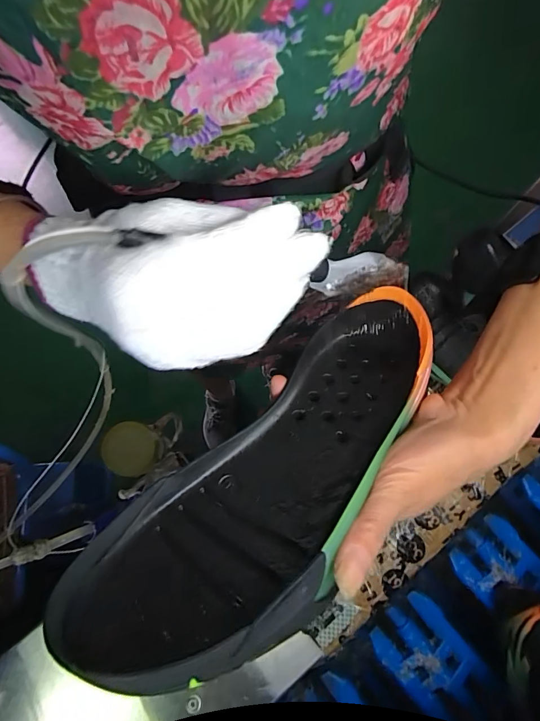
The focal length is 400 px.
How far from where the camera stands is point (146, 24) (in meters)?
0.133

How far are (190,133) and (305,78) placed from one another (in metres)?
0.056

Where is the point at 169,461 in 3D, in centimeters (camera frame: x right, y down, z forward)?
(-14.3, 14.4, 56.8)

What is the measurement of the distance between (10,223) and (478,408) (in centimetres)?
30.2

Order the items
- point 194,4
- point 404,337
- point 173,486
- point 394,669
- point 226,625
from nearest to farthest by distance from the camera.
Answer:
1. point 194,4
2. point 226,625
3. point 173,486
4. point 404,337
5. point 394,669

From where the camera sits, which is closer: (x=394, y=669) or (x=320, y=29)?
(x=320, y=29)

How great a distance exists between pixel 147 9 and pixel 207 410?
43.63 inches

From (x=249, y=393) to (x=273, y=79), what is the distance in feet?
3.569

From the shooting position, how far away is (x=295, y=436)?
23.9 cm

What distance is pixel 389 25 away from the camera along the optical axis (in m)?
0.163

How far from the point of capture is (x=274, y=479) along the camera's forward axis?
0.739 feet

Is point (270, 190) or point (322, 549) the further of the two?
point (270, 190)

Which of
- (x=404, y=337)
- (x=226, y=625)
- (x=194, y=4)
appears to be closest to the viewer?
(x=194, y=4)

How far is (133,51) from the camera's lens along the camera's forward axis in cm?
14.0

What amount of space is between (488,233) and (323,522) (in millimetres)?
510

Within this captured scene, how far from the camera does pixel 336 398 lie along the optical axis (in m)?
0.254

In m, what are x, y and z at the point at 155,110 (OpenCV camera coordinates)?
(-0.047, -0.102, 0.163)

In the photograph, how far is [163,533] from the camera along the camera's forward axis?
0.212 metres

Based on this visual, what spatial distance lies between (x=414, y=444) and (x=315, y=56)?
0.184 meters

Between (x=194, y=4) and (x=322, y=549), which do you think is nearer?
(x=194, y=4)

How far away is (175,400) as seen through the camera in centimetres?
130.0

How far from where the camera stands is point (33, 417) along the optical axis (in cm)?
124.9

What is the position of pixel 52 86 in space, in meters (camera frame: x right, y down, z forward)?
(-0.081, -0.102, 0.148)
